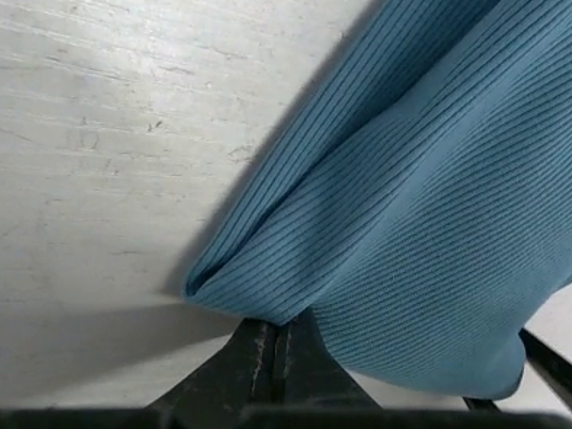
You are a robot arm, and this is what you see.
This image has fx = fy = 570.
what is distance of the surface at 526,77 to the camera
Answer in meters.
Approximately 0.135 m.
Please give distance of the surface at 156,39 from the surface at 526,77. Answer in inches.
3.5 in
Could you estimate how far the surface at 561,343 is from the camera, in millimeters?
About 306 mm from the camera.
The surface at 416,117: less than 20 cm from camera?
Yes.
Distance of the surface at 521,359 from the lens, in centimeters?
Close to 21.5 cm.
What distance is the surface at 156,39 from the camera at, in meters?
Depth: 0.095 m.
